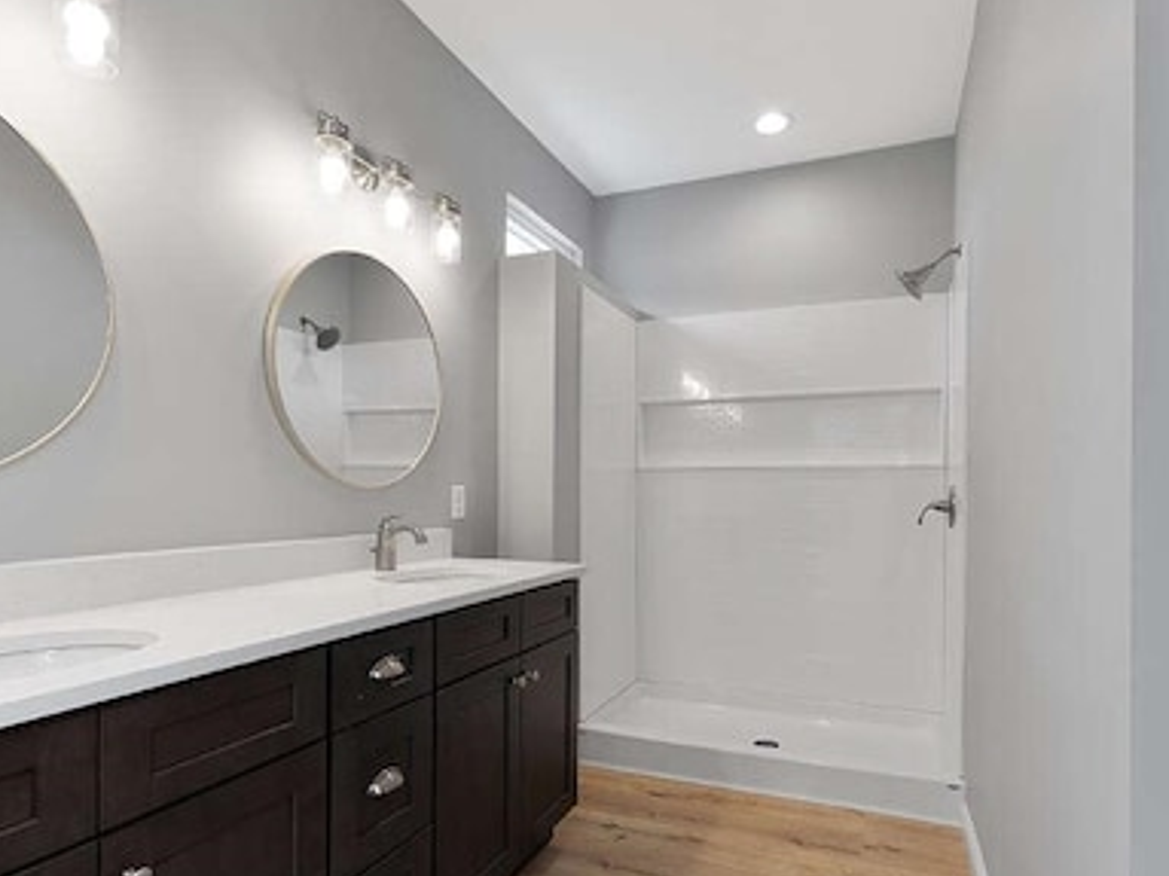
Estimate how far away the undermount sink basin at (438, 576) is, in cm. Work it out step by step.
Endpoints: (376, 578), (488, 575)
Physical size ~ 32.1 cm
Size in the image = sqrt((488 - 376)**2 + (578 - 575)**2) = 112 px
Focal length ~ 690 px
Depth = focal length * physical size / size in the image = 690 * 32.1 / 112 = 197.8 cm
